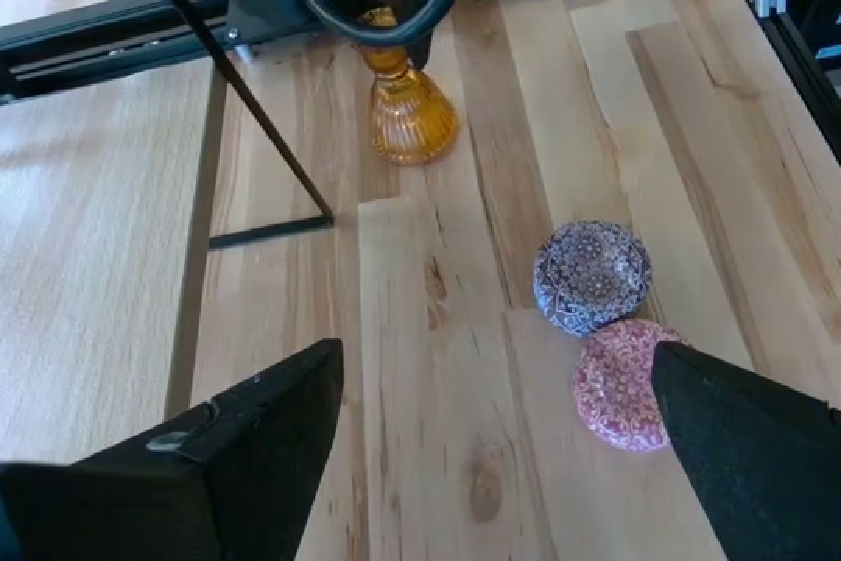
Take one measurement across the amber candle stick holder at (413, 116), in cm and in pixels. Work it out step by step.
Actual size ≈ 5.3 cm
Opposite edges: (371, 106), (444, 97)
Apparent size = sqrt((444 - 371)^2 + (106 - 97)^2) = 74 px
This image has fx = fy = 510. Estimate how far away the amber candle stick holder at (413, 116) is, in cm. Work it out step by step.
Distance from the camera = focal length * actual size / apparent size = 510 * 5.3 / 74 = 36.5 cm
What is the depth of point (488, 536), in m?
0.261
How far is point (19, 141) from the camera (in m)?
0.232
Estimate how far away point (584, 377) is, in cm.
24.8
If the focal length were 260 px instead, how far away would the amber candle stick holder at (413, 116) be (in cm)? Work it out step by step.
Distance from the camera = focal length * actual size / apparent size = 260 * 5.3 / 74 = 18.6 cm
